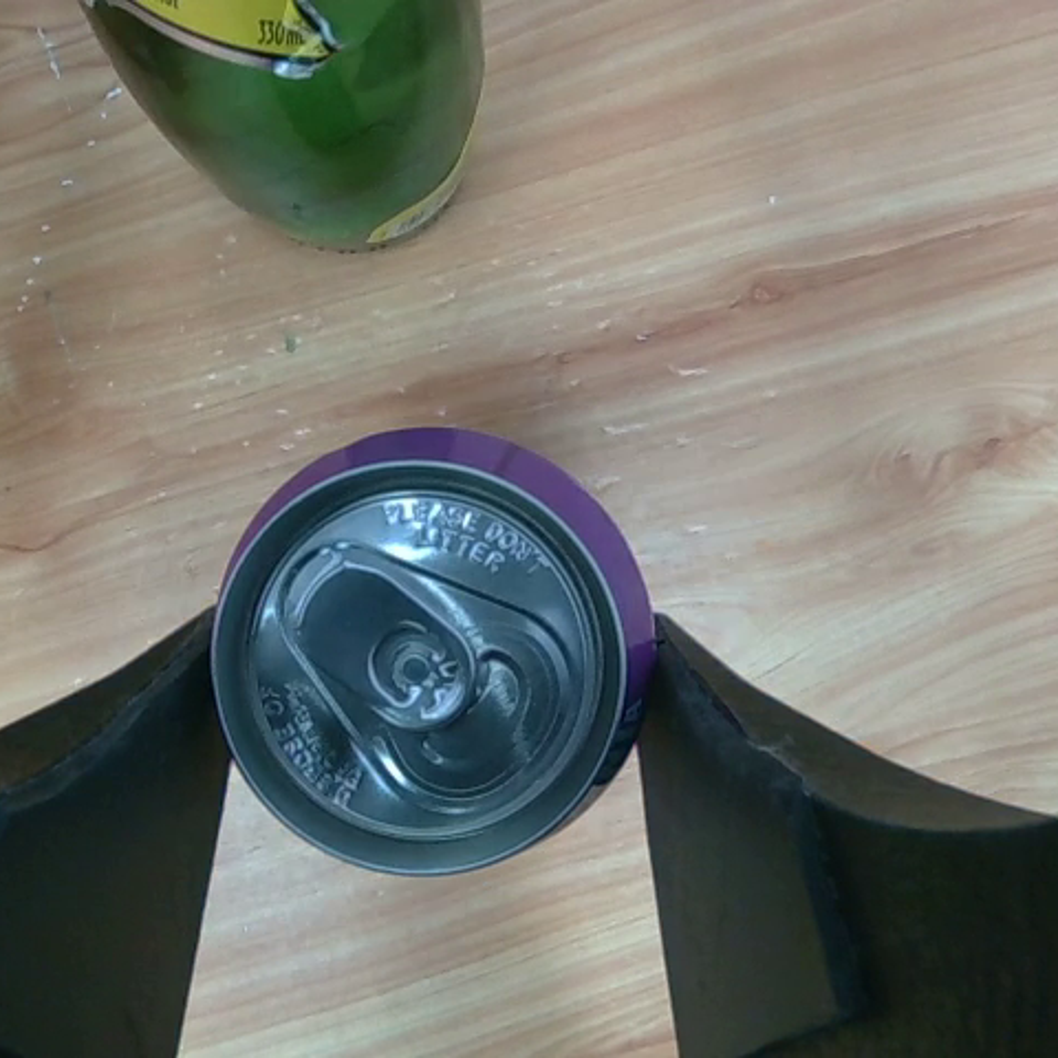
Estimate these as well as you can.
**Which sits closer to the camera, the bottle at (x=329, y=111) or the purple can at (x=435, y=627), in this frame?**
The purple can is nearer.

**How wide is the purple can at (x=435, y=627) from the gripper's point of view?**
Around 2.4 in across.

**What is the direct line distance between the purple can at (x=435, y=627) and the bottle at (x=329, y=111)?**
Estimated: 3.4 in.

